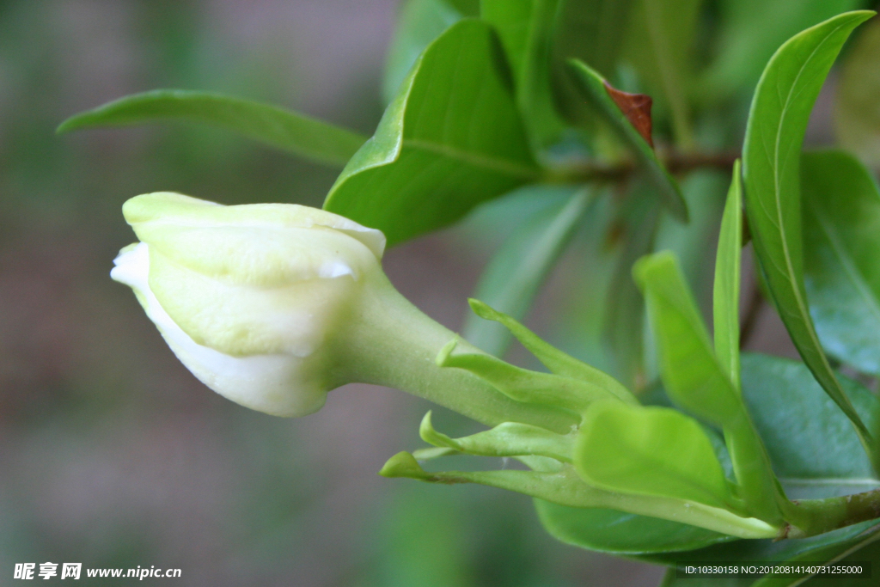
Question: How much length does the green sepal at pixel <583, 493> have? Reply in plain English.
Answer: Roughly 3.6 centimeters.

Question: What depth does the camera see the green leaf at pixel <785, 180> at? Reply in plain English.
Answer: Around 8.6 centimeters.

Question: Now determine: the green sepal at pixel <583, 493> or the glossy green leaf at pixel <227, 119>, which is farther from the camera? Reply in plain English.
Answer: It would be the glossy green leaf.

